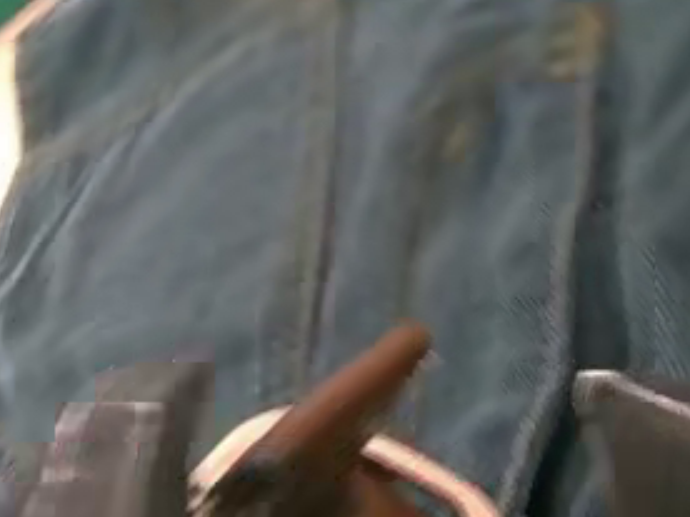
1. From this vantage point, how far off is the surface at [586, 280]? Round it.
About 17 centimetres.
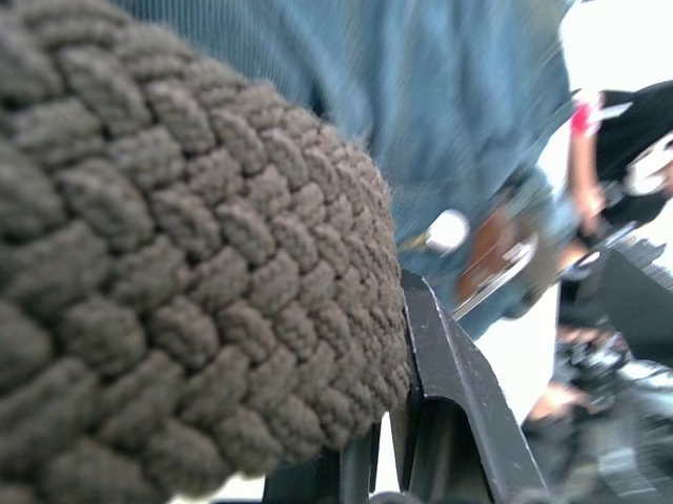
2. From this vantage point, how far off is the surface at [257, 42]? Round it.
About 11 centimetres.
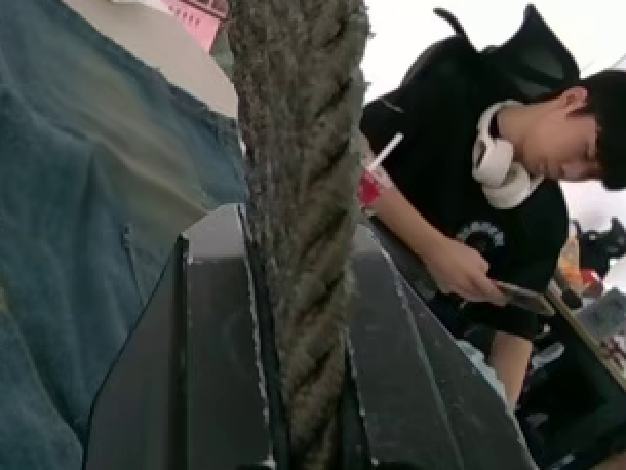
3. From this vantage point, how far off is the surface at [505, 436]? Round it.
About 7 centimetres.
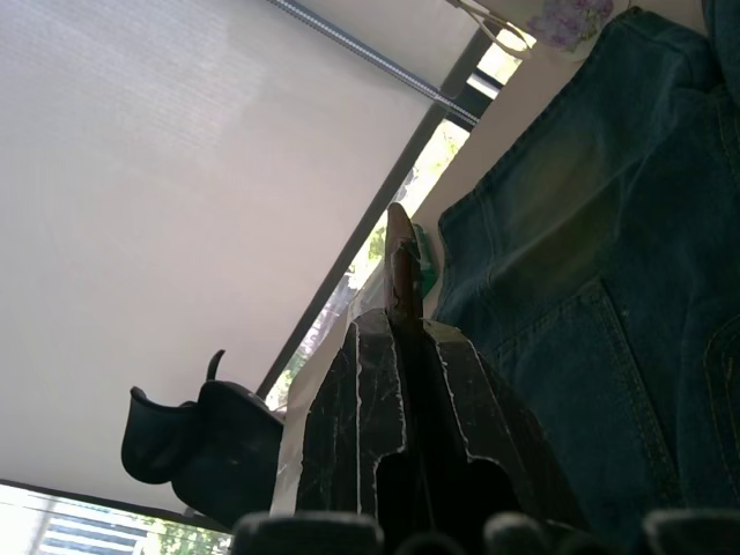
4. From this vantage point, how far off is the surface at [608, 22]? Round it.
About 36 centimetres.
